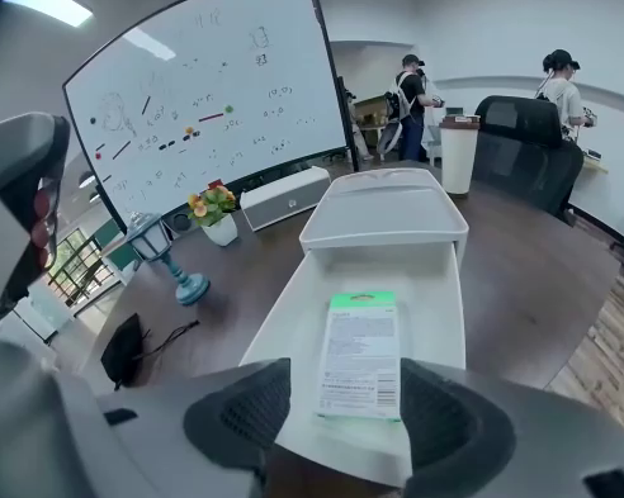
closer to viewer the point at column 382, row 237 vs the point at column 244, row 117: point at column 382, row 237
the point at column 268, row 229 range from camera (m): 0.49
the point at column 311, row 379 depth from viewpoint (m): 0.16
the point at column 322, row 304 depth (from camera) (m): 0.23
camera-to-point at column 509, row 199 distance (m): 0.31
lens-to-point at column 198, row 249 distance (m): 0.55
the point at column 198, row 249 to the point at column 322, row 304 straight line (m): 0.49
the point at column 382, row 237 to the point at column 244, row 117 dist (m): 0.82
